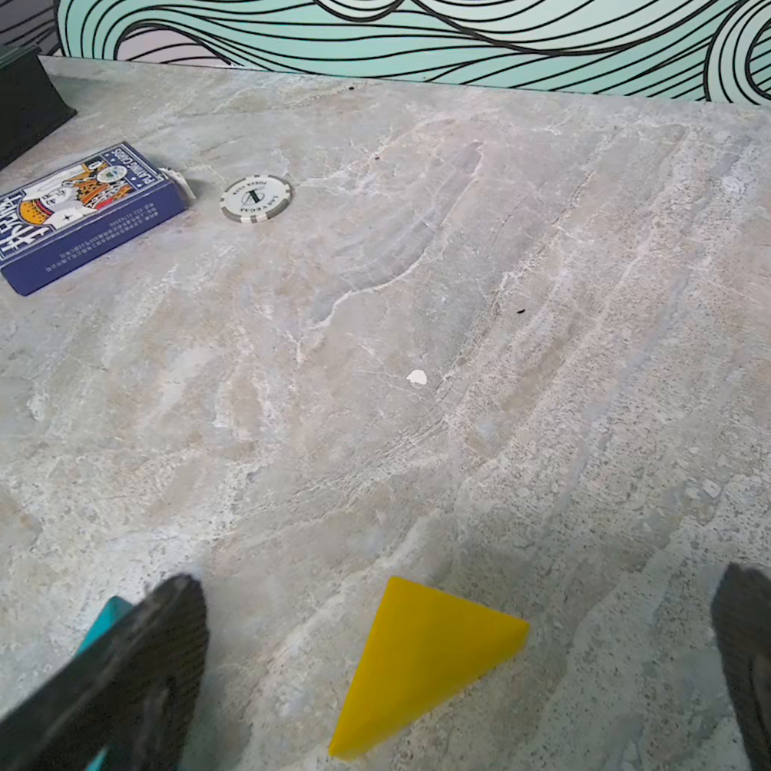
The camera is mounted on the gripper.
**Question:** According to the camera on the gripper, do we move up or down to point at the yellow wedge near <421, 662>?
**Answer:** Down.

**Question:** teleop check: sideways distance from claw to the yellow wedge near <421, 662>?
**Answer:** Left by 0.9 cm.

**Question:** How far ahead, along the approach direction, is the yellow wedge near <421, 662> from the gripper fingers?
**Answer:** 3.0 cm.

